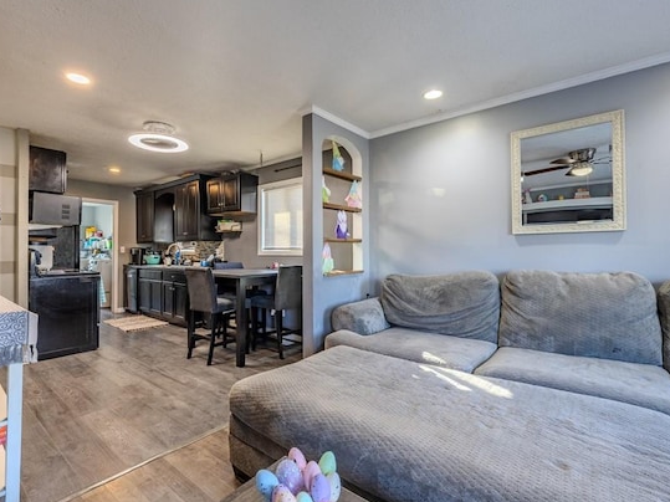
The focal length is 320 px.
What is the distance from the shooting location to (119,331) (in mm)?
4461

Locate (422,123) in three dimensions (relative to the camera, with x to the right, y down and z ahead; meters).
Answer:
(0.83, -1.23, 3.16)

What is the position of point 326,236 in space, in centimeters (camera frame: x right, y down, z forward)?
(-10, -14, 326)

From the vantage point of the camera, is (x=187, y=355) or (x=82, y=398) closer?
(x=82, y=398)

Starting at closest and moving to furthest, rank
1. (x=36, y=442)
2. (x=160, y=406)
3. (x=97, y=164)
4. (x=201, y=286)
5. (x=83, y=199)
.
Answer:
(x=36, y=442), (x=160, y=406), (x=201, y=286), (x=97, y=164), (x=83, y=199)

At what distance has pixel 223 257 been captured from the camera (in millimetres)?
5302

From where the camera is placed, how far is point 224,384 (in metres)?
2.72

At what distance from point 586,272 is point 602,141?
0.95 meters

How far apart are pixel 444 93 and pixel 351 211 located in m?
1.36

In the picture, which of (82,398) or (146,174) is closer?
(82,398)

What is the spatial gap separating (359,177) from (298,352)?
207 cm

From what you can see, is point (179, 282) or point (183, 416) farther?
point (179, 282)

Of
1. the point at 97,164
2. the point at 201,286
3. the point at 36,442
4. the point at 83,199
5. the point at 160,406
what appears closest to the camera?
the point at 36,442

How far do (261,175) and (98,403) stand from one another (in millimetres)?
3405

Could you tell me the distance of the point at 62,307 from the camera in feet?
11.2

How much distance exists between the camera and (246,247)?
4.98 m

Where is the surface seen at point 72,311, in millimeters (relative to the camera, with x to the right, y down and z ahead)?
(-2955, 679, 3468)

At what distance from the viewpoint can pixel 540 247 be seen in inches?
103

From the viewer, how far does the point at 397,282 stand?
2.98 meters

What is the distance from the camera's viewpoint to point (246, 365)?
3172 millimetres

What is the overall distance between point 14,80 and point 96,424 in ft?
8.22

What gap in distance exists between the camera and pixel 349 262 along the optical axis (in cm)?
364

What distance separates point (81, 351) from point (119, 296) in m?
2.73
